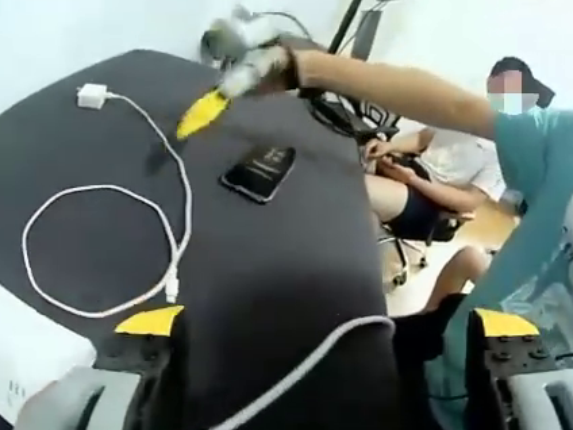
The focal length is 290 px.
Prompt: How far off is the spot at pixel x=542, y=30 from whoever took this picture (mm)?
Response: 1468

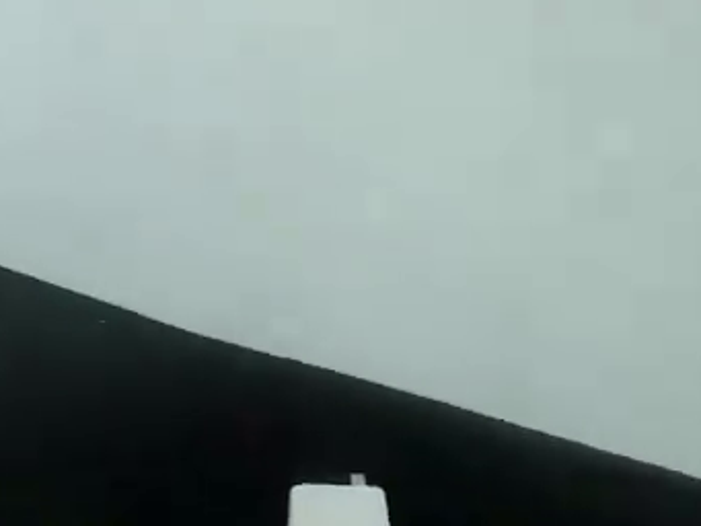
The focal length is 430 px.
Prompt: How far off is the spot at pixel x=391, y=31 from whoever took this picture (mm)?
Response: 242

